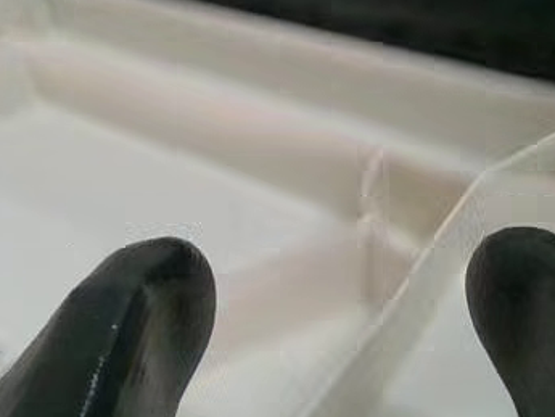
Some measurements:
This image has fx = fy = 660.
- point 174,314 depth value: 8.6 cm
- depth separation point 115,269 to point 229,205: 14.4 cm
- foreground pick, point 45,20 vs point 436,119: point 436,119
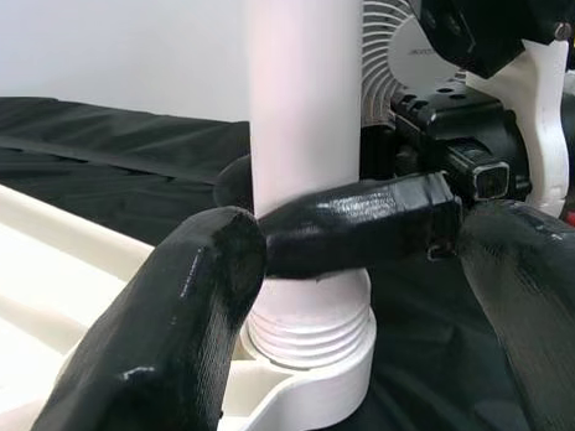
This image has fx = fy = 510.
- point 424,409 depth value: 19.9 cm
- depth separation point 276,385 to point 141,164: 20.4 cm
- foreground pick, point 114,260 vs point 439,387: point 439,387
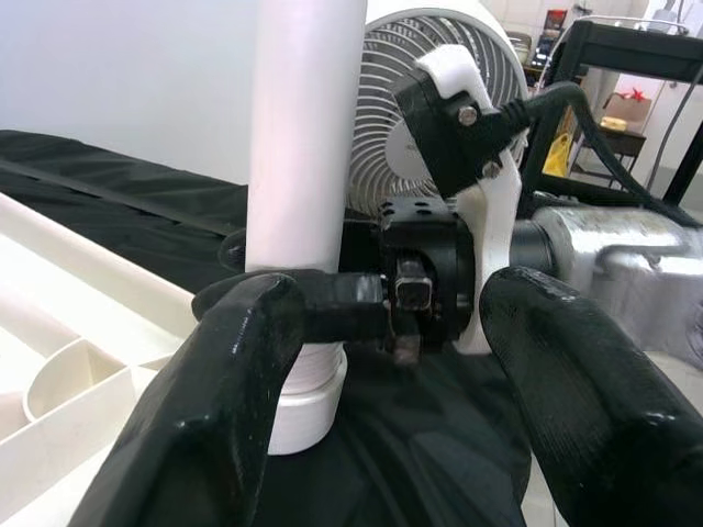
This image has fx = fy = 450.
- point 343,54 depth value: 14.7 cm
- depth separation point 130,425 to point 89,451: 9.5 cm
- foreground pick, point 565,238 vs point 598,59: point 565,238
